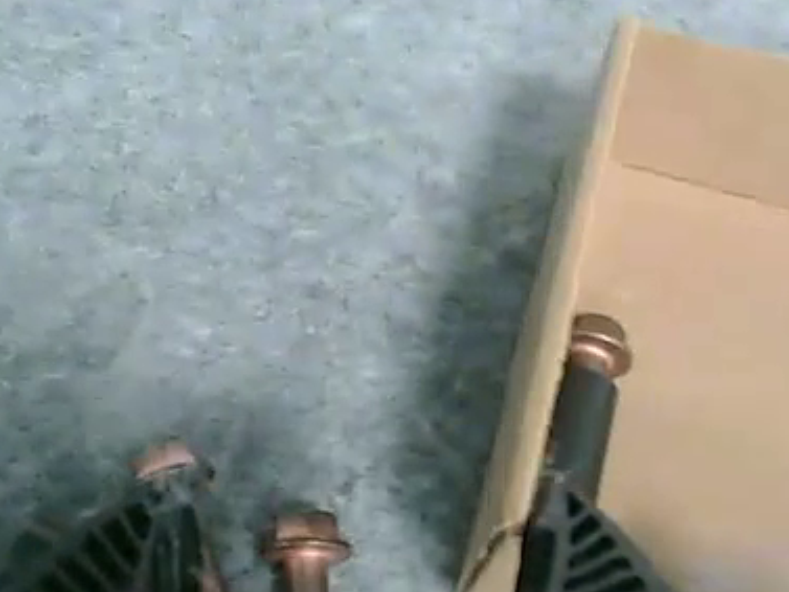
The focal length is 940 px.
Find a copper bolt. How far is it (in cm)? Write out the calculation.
Pixel: (599, 346)
Opposite edges: (600, 314), (600, 373)
Size in pixels = 373 - 314 = 59 px
Real size ≈ 1.5 cm
Distance from the camera = focal length × real size / size in pixels = 940 × 1.5 / 59 = 23.9 cm
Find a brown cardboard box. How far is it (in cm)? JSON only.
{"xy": [739, 214], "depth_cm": 27.4}
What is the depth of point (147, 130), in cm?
28.7
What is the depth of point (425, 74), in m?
0.31
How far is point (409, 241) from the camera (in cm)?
26.6
